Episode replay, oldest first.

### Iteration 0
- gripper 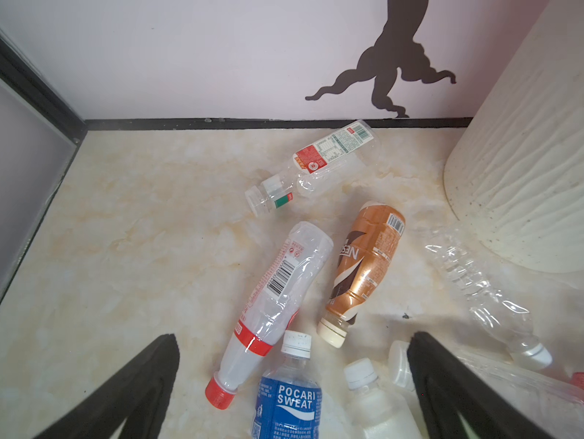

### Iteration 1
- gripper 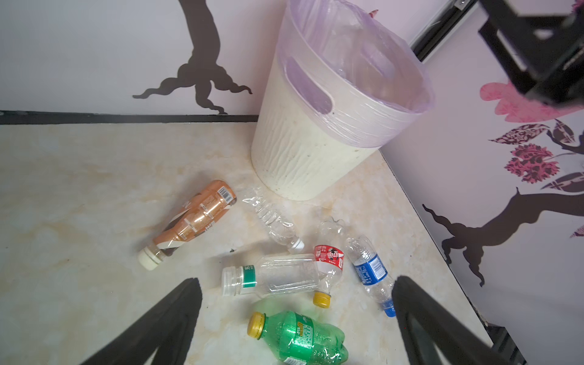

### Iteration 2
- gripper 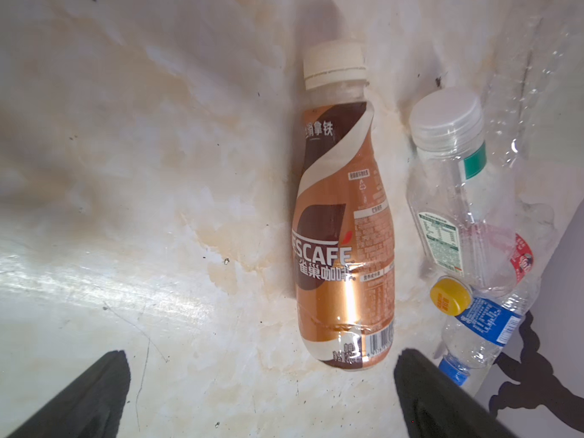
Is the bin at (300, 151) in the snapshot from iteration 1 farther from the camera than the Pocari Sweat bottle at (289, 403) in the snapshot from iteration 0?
yes

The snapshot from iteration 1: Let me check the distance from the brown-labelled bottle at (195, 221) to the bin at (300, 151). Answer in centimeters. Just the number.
20.1

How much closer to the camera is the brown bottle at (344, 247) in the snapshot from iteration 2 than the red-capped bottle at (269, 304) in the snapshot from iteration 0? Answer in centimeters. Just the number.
11.5

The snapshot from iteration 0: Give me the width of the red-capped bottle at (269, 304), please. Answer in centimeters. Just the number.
5.1

